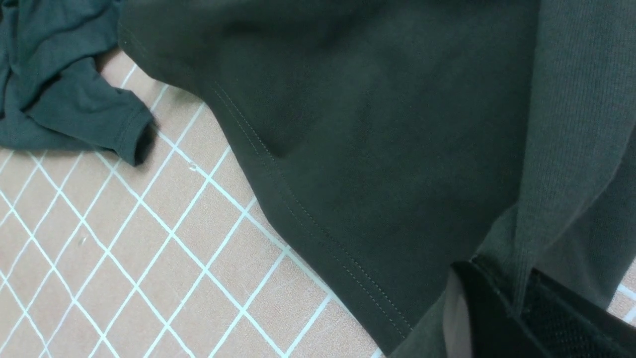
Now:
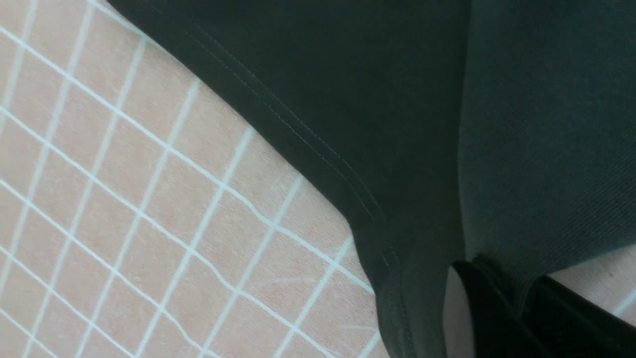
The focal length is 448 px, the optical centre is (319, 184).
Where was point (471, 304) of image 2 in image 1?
on the gripper
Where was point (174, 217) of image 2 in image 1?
out of view
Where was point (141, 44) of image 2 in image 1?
[278, 255]
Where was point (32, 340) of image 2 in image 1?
out of view
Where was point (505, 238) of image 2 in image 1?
on the gripper
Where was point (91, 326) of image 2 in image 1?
out of view
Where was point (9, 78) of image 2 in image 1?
[148, 258]
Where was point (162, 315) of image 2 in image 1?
out of view
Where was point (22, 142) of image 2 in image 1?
[143, 318]
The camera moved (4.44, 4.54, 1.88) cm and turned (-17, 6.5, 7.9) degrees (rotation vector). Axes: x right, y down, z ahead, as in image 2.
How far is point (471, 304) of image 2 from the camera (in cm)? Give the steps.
Same point in image 1: it moves with the camera, so can't triangulate
Estimated depth ≈ 9.6 cm
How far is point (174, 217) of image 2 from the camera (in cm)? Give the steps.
Same point in image 1: out of view, so can't triangulate
Estimated depth ≈ 26.8 cm
